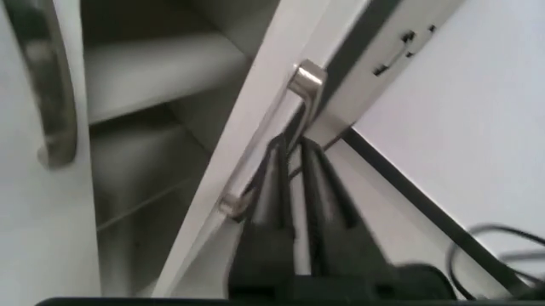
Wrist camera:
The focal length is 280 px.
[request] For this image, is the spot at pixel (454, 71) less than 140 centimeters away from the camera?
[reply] yes
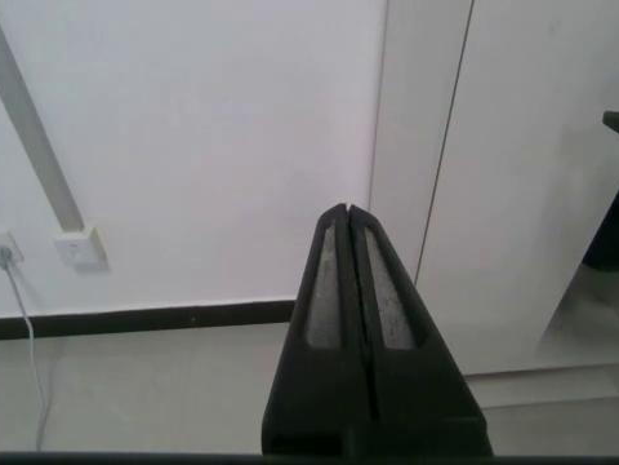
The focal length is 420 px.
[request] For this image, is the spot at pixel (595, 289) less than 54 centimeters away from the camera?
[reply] no
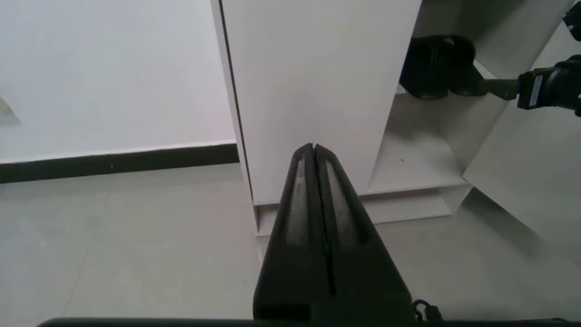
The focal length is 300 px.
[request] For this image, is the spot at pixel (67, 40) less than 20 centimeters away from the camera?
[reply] no
